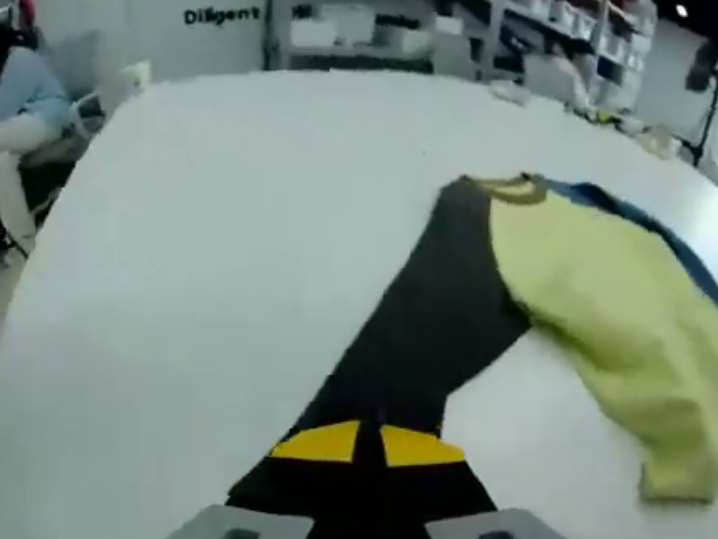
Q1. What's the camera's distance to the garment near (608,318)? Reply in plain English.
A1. Seen from the camera, the garment near (608,318) lies at a depth of 217 millimeters.

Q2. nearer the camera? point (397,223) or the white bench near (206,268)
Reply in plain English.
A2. Between point (397,223) and the white bench near (206,268), the one that comes first in depth is the white bench near (206,268).

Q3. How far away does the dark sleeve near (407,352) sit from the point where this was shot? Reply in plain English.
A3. From the viewpoint of this photo, the dark sleeve near (407,352) is 211 millimeters away.

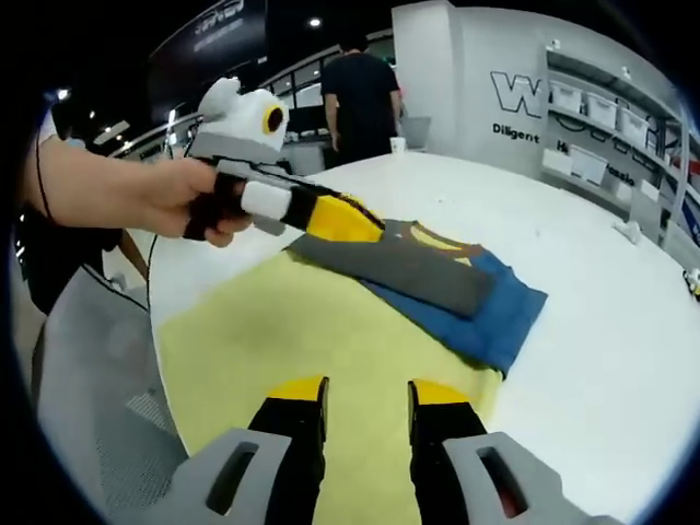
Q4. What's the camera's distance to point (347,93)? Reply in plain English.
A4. Seen from the camera, point (347,93) lies at a depth of 1119 millimeters.

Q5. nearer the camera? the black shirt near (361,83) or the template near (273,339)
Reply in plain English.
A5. Between the black shirt near (361,83) and the template near (273,339), the one that comes first in depth is the template.

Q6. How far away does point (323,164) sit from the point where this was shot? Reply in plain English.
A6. From the viewpoint of this photo, point (323,164) is 2082 millimeters away.

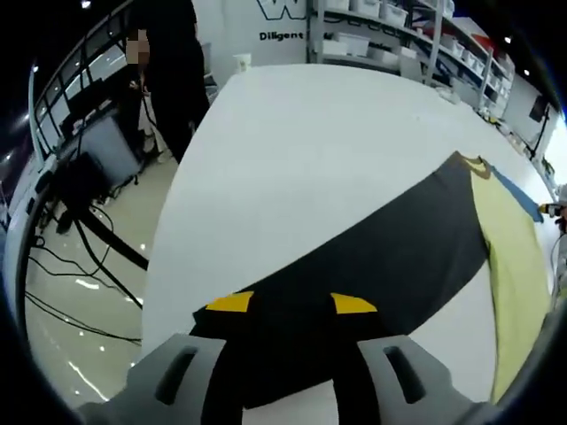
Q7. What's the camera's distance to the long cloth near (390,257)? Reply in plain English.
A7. Seen from the camera, the long cloth near (390,257) lies at a depth of 152 millimeters.

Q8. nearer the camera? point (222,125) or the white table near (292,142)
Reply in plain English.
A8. Between point (222,125) and the white table near (292,142), the one that comes first in depth is the white table near (292,142).

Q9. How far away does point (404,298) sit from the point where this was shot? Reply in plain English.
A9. From the viewpoint of this photo, point (404,298) is 127 millimeters away.

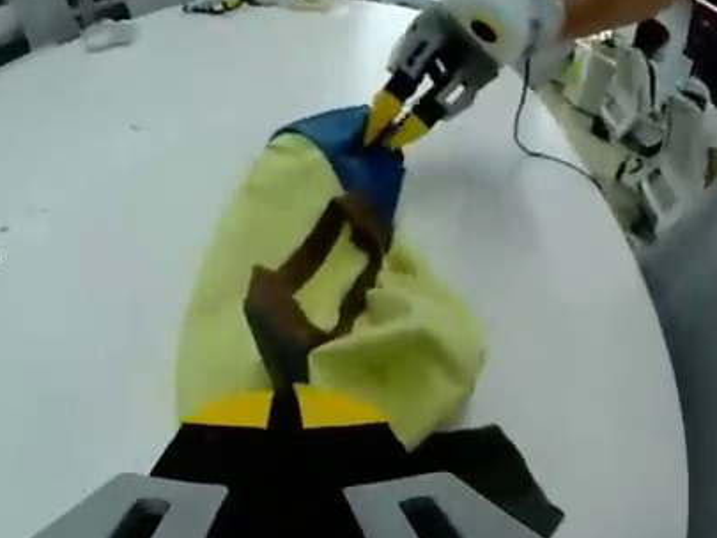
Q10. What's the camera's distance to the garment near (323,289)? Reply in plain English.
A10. Seen from the camera, the garment near (323,289) lies at a depth of 220 millimeters.

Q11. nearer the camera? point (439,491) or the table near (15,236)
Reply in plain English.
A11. Between point (439,491) and the table near (15,236), the one that comes first in depth is point (439,491).

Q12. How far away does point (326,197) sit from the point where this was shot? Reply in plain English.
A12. From the viewpoint of this photo, point (326,197) is 249 millimeters away.

